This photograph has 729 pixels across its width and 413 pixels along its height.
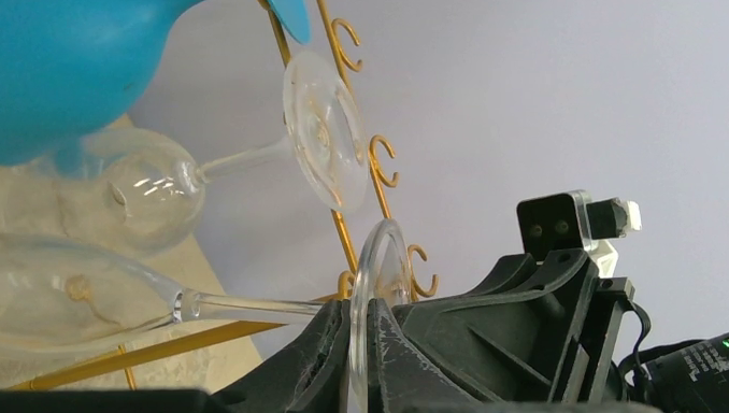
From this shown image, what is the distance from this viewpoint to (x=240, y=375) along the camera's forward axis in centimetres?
58.3

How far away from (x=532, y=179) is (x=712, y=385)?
29.8 cm

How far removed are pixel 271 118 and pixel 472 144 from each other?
0.231 meters

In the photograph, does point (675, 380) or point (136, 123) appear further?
point (136, 123)

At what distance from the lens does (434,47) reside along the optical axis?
472mm

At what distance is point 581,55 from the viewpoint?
0.458m

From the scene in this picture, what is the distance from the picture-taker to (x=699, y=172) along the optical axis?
49.3 cm

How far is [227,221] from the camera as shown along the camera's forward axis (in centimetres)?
60.9

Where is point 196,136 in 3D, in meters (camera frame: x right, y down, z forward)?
(-0.204, -0.085, 0.573)

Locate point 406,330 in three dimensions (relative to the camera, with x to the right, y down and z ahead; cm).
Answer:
(1.6, 4.6, 16.9)

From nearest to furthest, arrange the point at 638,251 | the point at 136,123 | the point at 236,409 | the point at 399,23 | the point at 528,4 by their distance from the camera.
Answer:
1. the point at 236,409
2. the point at 528,4
3. the point at 399,23
4. the point at 638,251
5. the point at 136,123

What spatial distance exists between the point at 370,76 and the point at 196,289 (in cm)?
32.6

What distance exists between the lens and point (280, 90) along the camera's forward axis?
530 mm

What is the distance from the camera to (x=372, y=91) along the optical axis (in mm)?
501

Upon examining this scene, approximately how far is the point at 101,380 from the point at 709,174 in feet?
2.149

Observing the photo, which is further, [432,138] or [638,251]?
[638,251]

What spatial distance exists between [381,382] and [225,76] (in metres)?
0.521

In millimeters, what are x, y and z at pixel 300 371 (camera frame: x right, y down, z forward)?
(-12, 31, 85)

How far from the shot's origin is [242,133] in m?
0.559

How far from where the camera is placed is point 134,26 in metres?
0.207

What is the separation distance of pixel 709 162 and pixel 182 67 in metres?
0.601

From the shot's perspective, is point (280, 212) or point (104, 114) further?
point (280, 212)

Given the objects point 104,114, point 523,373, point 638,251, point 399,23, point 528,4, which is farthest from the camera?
point 638,251
